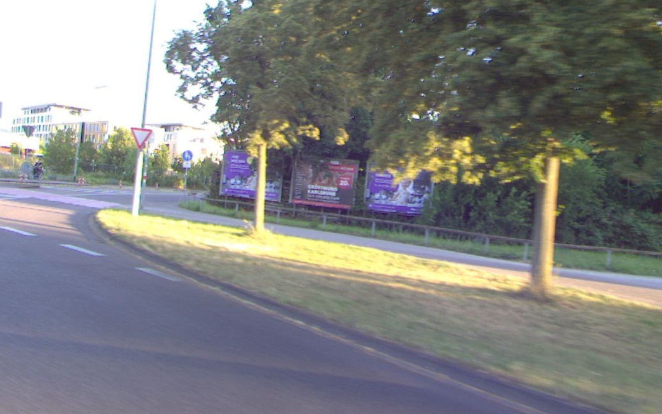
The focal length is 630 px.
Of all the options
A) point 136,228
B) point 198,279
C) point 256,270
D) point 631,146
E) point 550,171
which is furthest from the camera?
point 136,228

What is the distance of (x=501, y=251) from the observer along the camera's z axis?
79.5 feet

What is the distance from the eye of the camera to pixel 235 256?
13.2 meters

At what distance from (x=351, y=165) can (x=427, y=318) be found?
26.9 m

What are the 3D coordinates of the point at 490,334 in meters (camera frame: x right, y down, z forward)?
(2.01, 1.54, 7.82)

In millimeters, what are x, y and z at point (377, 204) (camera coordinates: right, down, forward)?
(2588, -111, 34511)

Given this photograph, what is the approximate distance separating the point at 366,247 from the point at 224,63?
6.77 meters

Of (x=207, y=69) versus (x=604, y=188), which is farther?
(x=604, y=188)

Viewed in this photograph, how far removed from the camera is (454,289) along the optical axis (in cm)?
1267

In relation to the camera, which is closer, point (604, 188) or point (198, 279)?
point (198, 279)

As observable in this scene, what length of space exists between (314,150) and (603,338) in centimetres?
2605

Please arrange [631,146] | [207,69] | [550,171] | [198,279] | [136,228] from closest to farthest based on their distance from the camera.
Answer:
[631,146] → [198,279] → [550,171] → [136,228] → [207,69]

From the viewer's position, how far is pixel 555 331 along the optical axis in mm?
9270

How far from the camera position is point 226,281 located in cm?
952

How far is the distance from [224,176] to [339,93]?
19.0 m

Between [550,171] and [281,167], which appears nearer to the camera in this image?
[550,171]

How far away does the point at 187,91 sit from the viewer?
18728 millimetres

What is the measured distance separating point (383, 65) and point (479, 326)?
5435 millimetres

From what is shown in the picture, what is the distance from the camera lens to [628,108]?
8918 mm

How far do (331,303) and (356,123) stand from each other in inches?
1031

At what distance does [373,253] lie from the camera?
60.2ft

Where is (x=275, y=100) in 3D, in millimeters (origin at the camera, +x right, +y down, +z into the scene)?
(-1385, -2595, 15838)

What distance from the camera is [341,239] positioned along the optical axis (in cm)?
2265
